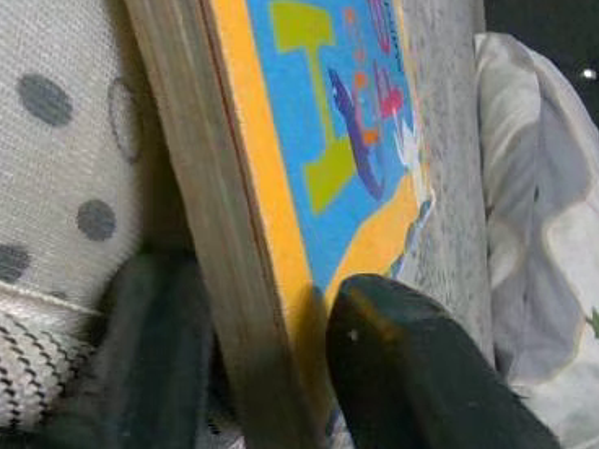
The range from the camera to pixel x=243, y=43 is 96 millimetres.
Between pixel x=243, y=152 and pixel x=467, y=430, the lens is nearest to pixel x=467, y=430.
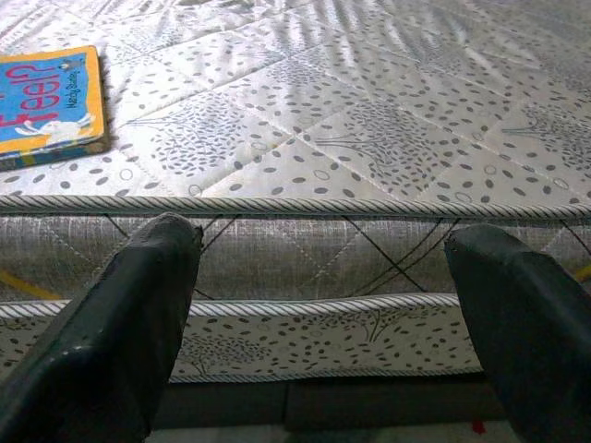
The range from the camera to pixel x=198, y=80 is 336 millimetres.
Between pixel x=522, y=336 and pixel x=442, y=27, the lens is nearest to pixel x=522, y=336.
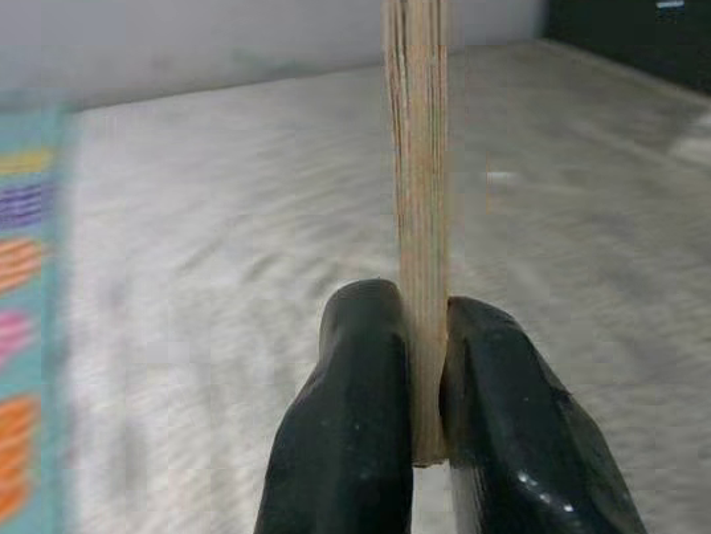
The range from the camera to pixel x=284, y=472 is 64 millimetres.
Between pixel x=710, y=281 and pixel x=176, y=404, the lens is nearest to pixel x=176, y=404.
